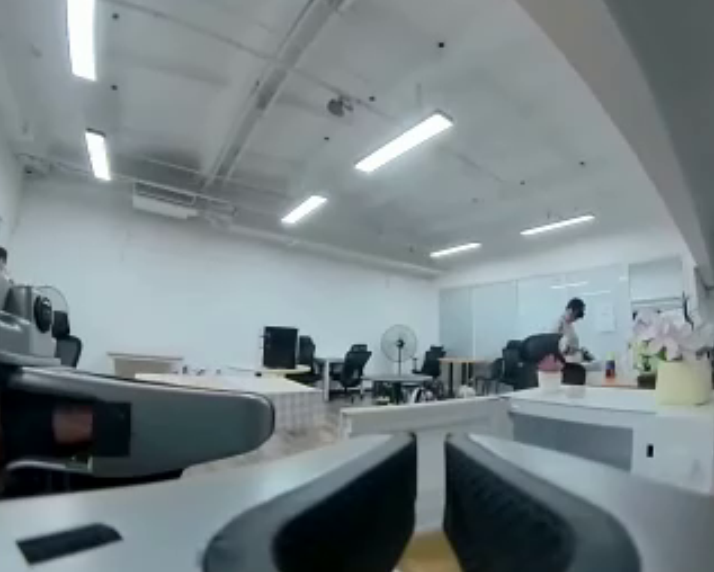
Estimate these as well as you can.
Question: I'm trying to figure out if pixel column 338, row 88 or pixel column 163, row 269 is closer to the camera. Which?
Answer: pixel column 338, row 88

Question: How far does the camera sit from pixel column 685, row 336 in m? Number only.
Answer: 0.39

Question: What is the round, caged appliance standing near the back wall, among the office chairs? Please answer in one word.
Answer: Fan

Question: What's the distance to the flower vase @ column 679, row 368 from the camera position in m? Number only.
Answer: 0.39

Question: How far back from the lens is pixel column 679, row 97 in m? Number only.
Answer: 1.47

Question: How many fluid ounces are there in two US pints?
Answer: 32 fluid ounces

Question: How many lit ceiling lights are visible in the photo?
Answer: Five

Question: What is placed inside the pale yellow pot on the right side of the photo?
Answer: Pale pink flowers

